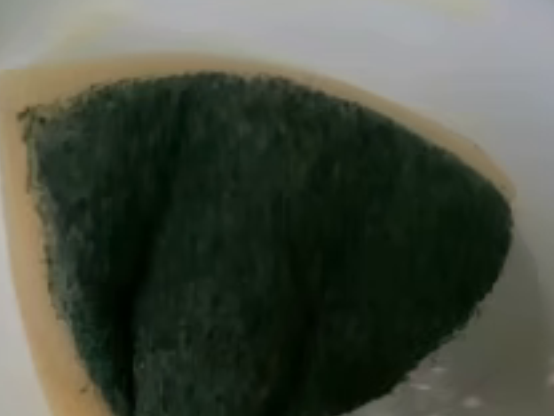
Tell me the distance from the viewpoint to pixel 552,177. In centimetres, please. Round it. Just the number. 13
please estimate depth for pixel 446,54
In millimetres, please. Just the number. 128
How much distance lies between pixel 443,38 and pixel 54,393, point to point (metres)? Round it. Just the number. 0.07
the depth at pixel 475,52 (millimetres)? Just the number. 129
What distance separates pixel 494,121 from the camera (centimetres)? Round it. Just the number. 13
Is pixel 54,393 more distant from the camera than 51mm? Yes
